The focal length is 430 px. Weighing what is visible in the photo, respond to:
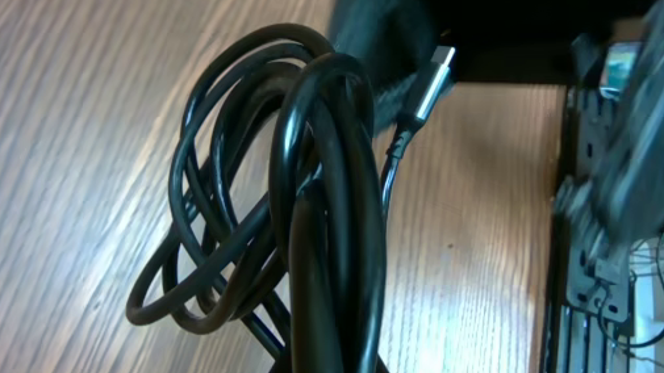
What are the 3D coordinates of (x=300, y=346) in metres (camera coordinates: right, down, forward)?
(-0.005, 0.025, 0.067)

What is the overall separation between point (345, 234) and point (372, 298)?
13mm

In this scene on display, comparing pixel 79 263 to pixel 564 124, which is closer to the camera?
pixel 79 263

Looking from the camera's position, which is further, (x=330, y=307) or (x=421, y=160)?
(x=421, y=160)

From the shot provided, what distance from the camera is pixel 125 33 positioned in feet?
1.081

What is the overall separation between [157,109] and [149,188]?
0.202ft

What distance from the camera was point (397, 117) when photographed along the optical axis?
0.534 feet

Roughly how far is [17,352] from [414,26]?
0.292 meters

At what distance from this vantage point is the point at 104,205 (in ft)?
0.967

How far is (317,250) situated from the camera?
3.00 inches

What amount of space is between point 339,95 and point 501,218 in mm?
349

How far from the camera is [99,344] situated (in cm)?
27.3

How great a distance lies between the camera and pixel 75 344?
27.0 centimetres

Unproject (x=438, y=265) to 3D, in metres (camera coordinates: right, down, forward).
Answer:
(0.091, 0.068, 0.365)

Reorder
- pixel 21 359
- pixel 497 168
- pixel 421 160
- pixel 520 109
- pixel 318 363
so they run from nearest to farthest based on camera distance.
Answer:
1. pixel 318 363
2. pixel 21 359
3. pixel 421 160
4. pixel 497 168
5. pixel 520 109

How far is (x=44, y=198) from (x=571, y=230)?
1.413 ft

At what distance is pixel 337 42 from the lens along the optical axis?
136mm

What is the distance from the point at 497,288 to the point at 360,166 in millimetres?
338

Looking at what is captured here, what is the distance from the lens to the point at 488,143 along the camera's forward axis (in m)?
0.415

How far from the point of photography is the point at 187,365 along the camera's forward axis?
0.286 metres

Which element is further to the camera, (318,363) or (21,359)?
(21,359)

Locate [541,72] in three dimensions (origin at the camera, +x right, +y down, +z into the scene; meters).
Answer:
(0.075, -0.041, 0.152)

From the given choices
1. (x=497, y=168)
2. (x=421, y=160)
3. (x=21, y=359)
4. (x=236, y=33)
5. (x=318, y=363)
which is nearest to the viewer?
(x=318, y=363)
